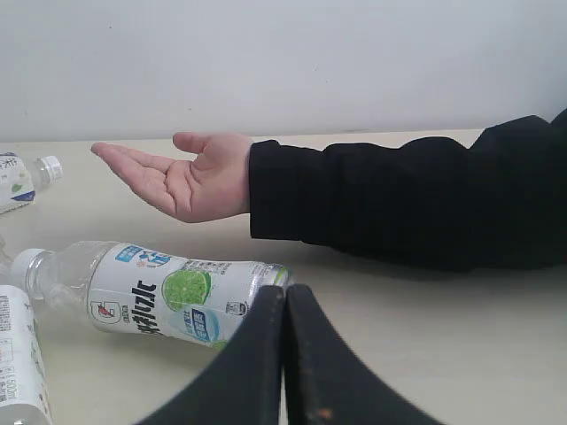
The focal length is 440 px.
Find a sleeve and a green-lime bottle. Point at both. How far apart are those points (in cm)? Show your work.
Sleeve: at (399, 204), depth ≈ 34.4 cm
Green-lime bottle: at (155, 292), depth ≈ 30.4 cm
Gap in the image plane ≈ 19.0 cm
Depth gap = 34.4 − 30.4 = 4.0 cm
Distance = √(gap in the image plane² + depth gap²) = √(19.0² + 4.0²) = 19.4 cm
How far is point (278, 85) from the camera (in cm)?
65.1
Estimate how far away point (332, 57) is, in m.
0.636
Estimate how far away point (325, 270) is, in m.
0.415
